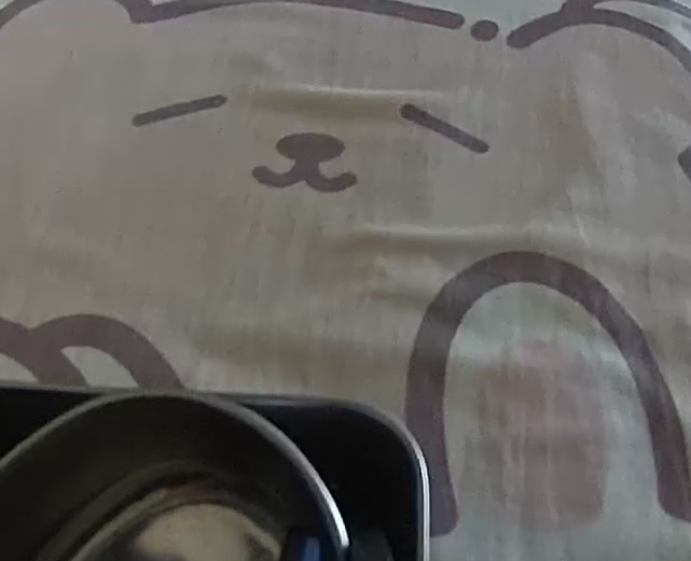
what depth is the spot at pixel (67, 551) at -> 17.3 centimetres.
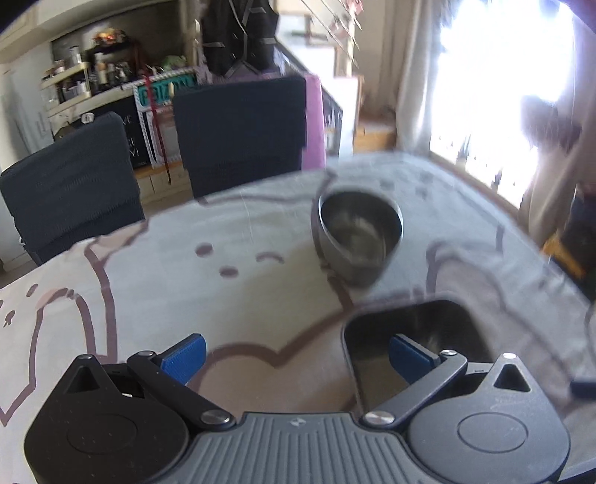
what depth is the spot at pixel (356, 299) at -> 25.0 centimetres.
